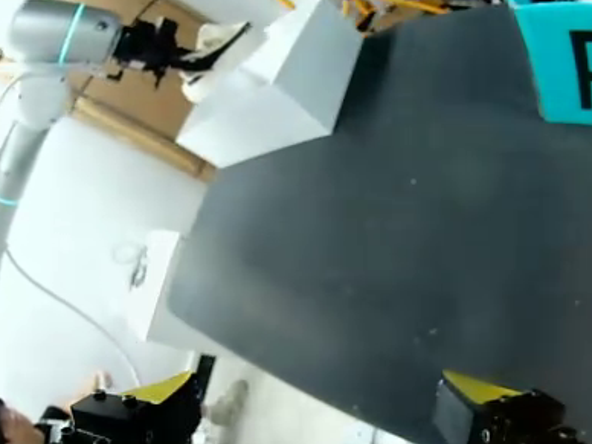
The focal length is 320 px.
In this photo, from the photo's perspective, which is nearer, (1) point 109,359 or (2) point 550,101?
(2) point 550,101

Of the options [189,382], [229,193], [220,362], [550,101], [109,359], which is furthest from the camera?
[220,362]

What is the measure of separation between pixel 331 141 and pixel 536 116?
32.6 centimetres

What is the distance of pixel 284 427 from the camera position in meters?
1.215

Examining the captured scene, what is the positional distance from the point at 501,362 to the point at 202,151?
2.375ft

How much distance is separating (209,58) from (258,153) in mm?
236

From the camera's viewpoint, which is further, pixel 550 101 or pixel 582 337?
pixel 550 101

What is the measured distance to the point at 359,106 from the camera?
20.58 inches

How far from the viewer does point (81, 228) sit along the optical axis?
4.108 feet

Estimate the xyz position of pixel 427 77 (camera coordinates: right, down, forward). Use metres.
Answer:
(0.197, -0.232, 0.439)

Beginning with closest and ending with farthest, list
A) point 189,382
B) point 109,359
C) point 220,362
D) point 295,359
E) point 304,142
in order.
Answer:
1. point 189,382
2. point 295,359
3. point 304,142
4. point 109,359
5. point 220,362

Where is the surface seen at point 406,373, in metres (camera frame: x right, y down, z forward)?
(0.108, 0.147, 0.280)

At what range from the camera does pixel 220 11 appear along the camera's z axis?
5.026 feet

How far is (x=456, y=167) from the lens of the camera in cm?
34.2

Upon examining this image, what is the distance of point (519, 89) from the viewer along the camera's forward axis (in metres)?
0.316

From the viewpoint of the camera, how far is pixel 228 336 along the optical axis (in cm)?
50.5

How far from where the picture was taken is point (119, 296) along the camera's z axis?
1.372m

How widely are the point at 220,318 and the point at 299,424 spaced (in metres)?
0.936

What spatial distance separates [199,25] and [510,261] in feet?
5.888

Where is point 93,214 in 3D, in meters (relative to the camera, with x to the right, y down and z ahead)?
(-0.934, -0.066, 1.290)

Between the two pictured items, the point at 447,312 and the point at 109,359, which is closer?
the point at 447,312

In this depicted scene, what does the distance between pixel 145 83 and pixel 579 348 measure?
1664 millimetres

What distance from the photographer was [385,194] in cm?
40.1
